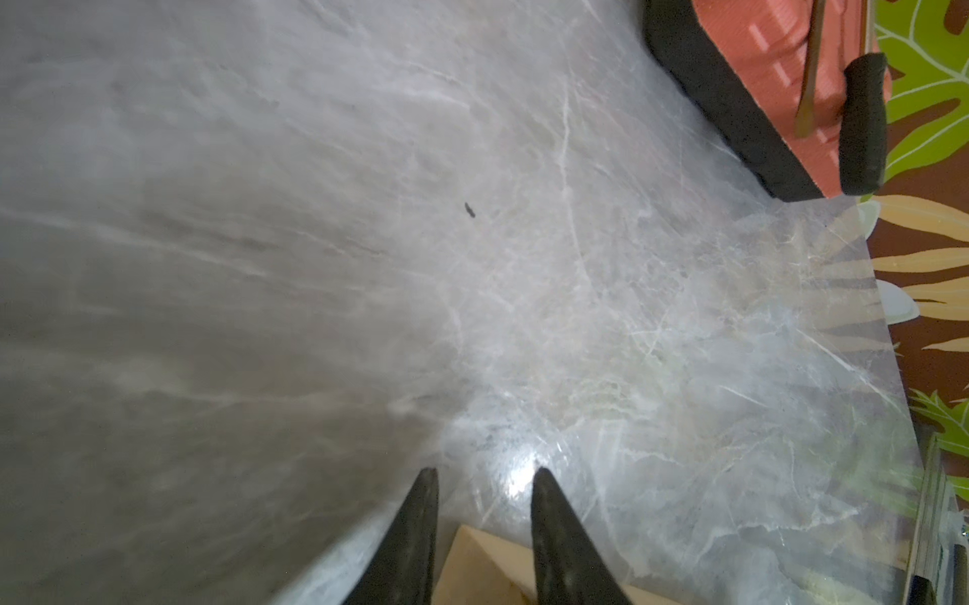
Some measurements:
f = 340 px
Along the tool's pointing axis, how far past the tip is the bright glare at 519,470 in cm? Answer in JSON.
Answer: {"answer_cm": 2.6}
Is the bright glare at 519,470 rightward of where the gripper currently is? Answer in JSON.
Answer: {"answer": true}
